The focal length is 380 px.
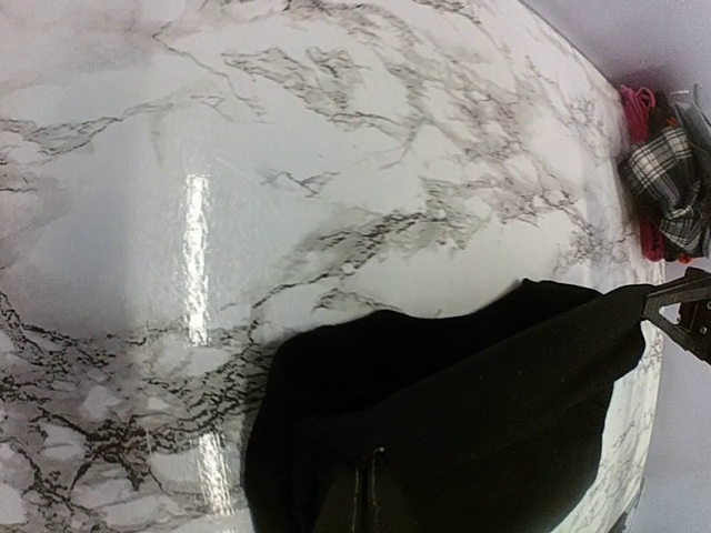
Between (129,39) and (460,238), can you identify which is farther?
(460,238)

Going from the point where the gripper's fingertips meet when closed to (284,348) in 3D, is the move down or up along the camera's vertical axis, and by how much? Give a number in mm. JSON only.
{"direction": "up", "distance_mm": 23}

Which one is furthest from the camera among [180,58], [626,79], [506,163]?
[626,79]

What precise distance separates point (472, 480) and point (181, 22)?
0.282 m

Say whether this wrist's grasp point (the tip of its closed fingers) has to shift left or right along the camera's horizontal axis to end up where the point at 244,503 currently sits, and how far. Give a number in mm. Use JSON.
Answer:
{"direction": "left", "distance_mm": 52}

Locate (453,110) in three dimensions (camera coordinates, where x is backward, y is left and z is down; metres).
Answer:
(-0.207, -0.055, -0.099)

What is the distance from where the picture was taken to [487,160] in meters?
0.223

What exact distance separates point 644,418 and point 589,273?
38.7cm

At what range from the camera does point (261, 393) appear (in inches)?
5.67

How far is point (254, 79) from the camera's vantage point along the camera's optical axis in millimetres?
142

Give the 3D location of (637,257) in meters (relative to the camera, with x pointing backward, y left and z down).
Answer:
(-0.404, -0.363, -0.022)

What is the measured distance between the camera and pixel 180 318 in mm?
127

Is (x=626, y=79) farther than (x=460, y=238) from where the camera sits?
Yes

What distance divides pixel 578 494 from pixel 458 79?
355 millimetres

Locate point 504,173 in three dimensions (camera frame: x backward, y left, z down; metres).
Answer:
(-0.233, -0.095, -0.067)

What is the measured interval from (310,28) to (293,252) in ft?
0.366

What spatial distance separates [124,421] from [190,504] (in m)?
0.045

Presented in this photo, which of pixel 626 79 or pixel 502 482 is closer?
pixel 502 482

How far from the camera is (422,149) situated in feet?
0.631

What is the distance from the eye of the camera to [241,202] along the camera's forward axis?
141 mm

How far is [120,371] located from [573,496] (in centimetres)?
35.2

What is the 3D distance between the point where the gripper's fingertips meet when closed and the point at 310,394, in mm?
65

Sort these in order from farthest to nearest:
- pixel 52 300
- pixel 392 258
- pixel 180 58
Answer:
pixel 392 258, pixel 180 58, pixel 52 300

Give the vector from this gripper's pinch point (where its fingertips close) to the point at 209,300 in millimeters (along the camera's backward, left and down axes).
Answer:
(-41, 59, -43)

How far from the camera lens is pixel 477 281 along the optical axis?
215 mm

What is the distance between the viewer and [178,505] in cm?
12.2

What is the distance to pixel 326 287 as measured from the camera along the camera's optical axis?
0.161 m
